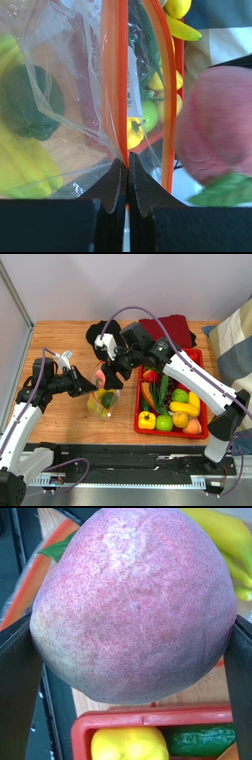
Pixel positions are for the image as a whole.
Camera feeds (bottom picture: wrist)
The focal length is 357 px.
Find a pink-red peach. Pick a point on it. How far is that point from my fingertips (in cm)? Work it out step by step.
Where the fingertips would meet: pixel (129, 622), depth: about 14.9 cm
Pink-red peach: pixel (135, 603), depth: about 10.9 cm
Ahead = object depth - fingertip depth = 10.9 - 14.9 = -4.0 cm
Right of the fingertips: about 0.2 cm
Down from the fingertips: about -1.0 cm
Straight-line distance = sqrt(ahead^2 + right^2 + down^2) = sqrt((-4.0)^2 + 0.2^2 + (-1.0)^2) = 4.1 cm
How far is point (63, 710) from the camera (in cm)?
43.8
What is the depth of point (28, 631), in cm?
12.8
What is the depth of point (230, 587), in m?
0.126
